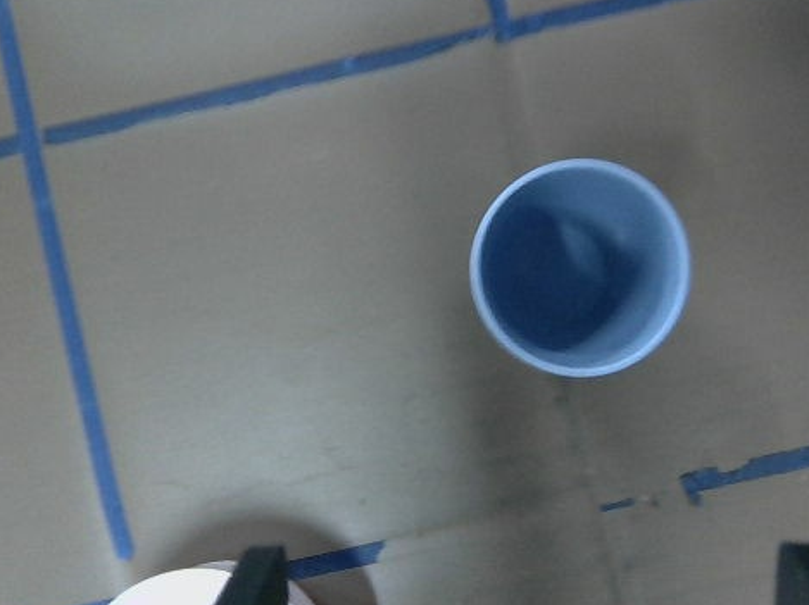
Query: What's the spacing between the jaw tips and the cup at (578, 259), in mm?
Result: Roughly 239 mm.
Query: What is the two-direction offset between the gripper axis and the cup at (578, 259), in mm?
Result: Right 39 mm; up 37 mm.
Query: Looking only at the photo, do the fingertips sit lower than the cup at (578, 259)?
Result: Yes.
